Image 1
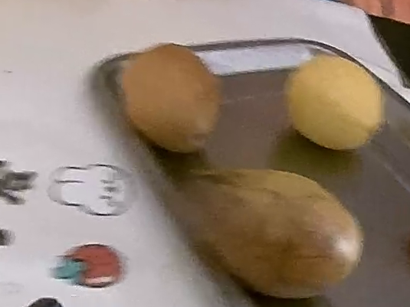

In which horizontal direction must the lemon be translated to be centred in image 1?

left

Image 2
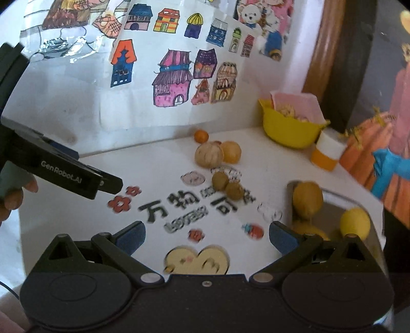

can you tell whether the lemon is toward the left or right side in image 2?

right

